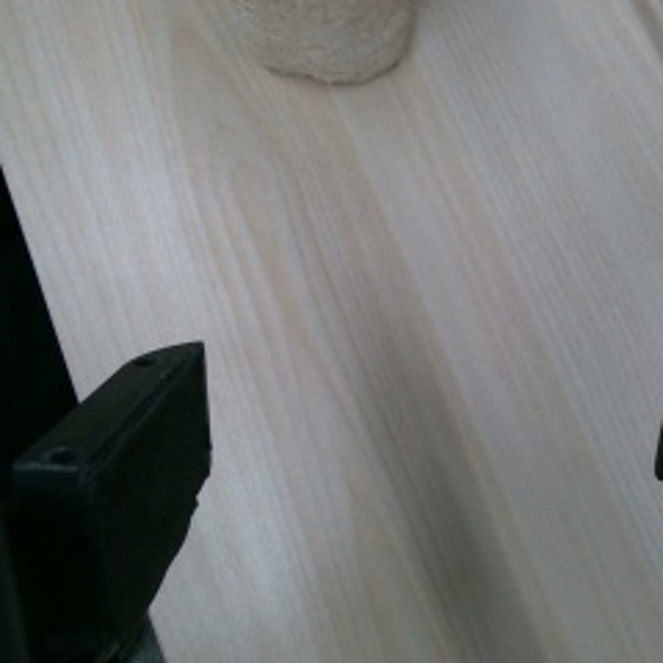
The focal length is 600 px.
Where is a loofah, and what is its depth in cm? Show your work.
Pixel: (330, 40)
Edge pixels: (244, 41), (407, 41)
Span in pixels = 407 - 244 = 163 px
True span ≈ 5.2 cm
Depth = focal length * true span / span in pixels = 600 * 5.2 / 163 = 19.1 cm
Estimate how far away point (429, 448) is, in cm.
17.3
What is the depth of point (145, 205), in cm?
18.7
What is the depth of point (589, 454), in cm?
17.1
